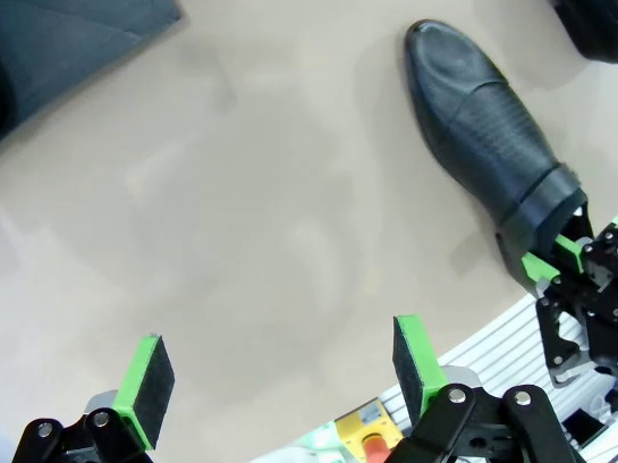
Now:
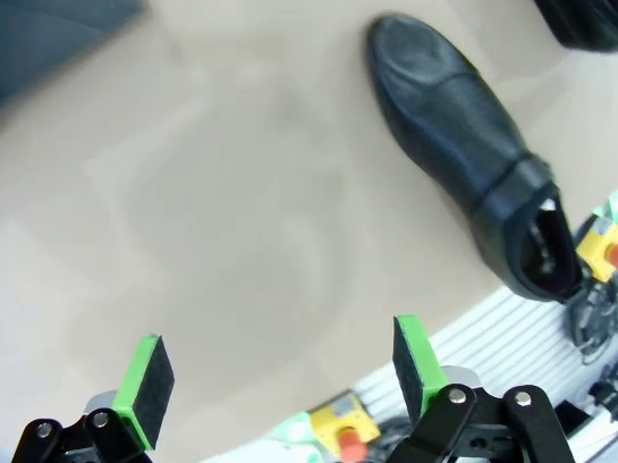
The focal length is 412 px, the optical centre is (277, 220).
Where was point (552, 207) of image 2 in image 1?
[580, 214]
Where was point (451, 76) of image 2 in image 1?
[484, 85]
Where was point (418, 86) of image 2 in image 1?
[454, 94]
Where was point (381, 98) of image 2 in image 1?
[414, 107]
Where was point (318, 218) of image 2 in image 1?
[352, 226]
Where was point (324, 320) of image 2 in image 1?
[356, 327]
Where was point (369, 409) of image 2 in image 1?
[394, 416]
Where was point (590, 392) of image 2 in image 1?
[605, 399]
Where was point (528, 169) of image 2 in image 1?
[559, 177]
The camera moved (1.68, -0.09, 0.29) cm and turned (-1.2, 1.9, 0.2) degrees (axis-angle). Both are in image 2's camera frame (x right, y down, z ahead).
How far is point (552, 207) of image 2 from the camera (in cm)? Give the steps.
In image 1: (580, 214)
Lens distortion: too large to triangulate
Depth by eye ≈ 26.1 cm
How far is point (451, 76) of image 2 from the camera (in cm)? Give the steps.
In image 1: (484, 85)
Lens distortion: too large to triangulate
Depth by eye ≈ 26.9 cm
